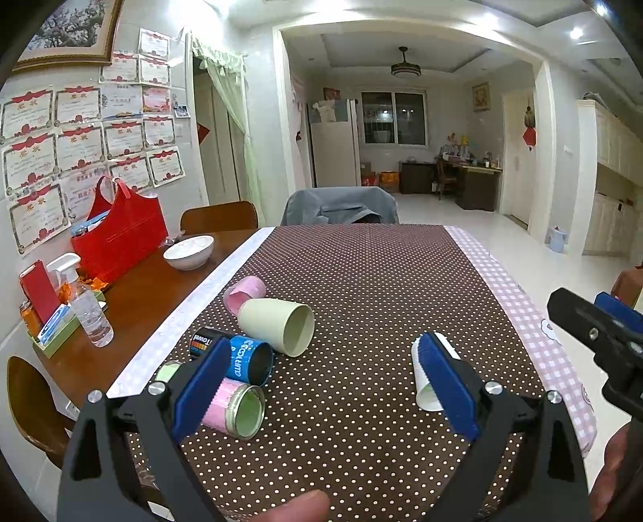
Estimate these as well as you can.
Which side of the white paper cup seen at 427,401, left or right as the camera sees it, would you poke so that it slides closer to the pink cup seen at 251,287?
right
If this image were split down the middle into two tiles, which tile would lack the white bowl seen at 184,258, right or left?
right
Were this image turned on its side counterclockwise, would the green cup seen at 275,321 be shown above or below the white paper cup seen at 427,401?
below
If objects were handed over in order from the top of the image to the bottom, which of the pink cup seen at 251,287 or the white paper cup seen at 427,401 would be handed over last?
the white paper cup
